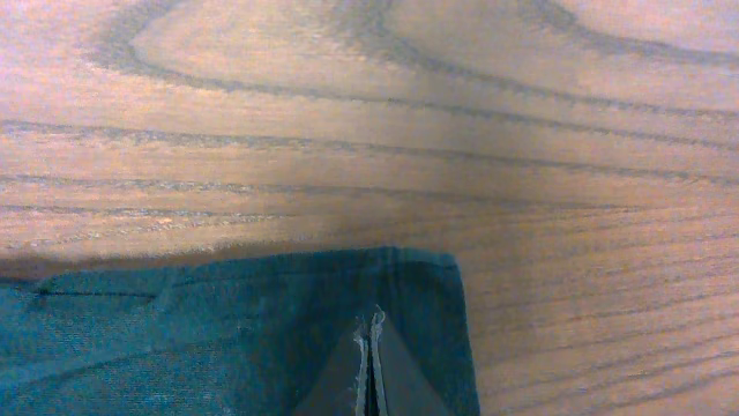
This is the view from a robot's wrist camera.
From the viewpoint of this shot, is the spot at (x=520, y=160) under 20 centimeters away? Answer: Yes
